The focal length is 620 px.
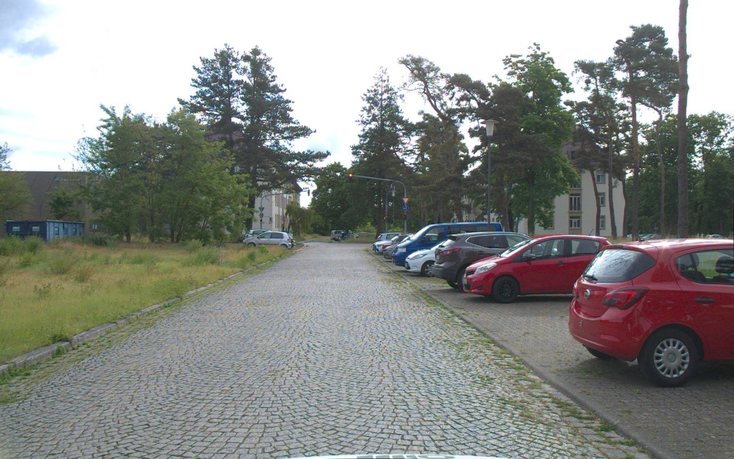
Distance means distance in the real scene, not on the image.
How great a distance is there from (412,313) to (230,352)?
478 centimetres

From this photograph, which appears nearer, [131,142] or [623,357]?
[623,357]

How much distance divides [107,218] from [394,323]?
4244cm

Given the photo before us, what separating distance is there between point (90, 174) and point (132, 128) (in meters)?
4.32

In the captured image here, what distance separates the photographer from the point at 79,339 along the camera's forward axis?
29.0ft

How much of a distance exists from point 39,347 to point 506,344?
248 inches

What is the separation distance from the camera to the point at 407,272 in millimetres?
25370

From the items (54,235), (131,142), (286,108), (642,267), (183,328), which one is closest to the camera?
(642,267)

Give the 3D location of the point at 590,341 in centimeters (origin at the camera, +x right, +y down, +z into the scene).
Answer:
(252, 129, 718)

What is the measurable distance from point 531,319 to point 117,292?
9.56 metres

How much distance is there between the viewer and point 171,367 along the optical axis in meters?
7.02

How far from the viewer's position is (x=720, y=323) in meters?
6.47

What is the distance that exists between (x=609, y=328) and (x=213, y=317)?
7248mm

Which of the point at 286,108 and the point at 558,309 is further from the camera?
the point at 286,108

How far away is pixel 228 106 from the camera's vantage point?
221ft

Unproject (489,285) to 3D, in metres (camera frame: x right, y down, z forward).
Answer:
(2.66, 1.30, 14.08)

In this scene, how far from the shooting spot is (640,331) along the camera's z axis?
6.45m

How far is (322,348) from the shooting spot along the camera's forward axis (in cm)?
800

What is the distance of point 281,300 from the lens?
14068 mm

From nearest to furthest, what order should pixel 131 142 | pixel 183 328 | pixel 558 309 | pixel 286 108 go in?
pixel 183 328 < pixel 558 309 < pixel 131 142 < pixel 286 108

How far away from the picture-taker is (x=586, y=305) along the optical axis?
7508 millimetres

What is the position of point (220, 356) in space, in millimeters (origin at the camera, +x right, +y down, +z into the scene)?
(-1871, 1531, 7591)

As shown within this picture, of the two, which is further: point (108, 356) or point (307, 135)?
point (307, 135)
